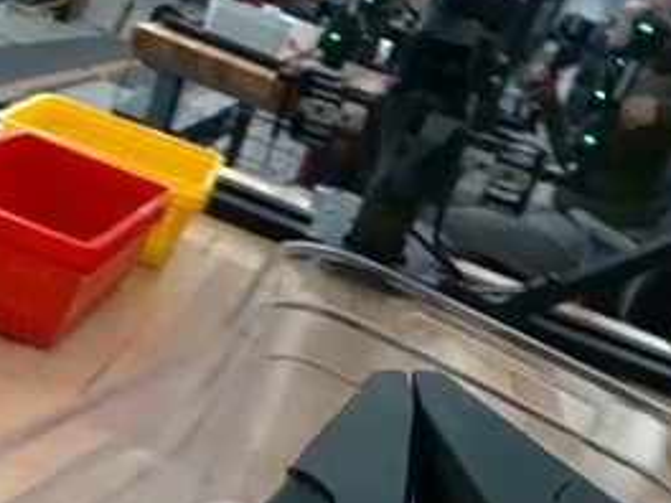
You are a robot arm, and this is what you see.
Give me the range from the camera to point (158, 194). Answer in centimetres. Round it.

57 cm

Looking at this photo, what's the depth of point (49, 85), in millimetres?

4020 mm

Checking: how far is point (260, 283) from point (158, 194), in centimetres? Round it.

14 cm

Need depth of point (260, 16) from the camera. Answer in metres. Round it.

1.89 m

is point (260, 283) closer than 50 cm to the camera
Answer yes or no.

no

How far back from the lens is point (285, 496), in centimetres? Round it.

7 cm

